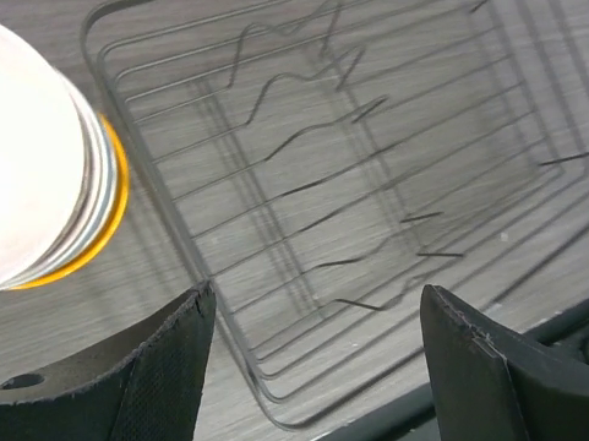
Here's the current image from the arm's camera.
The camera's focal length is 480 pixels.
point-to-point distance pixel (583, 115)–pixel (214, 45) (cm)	41.2
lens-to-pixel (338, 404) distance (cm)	38.5
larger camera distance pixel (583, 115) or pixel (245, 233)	pixel (583, 115)
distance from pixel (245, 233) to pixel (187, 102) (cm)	10.9
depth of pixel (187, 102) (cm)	37.5
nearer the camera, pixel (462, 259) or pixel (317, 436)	pixel (317, 436)
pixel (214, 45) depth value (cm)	38.7
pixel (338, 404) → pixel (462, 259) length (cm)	17.7
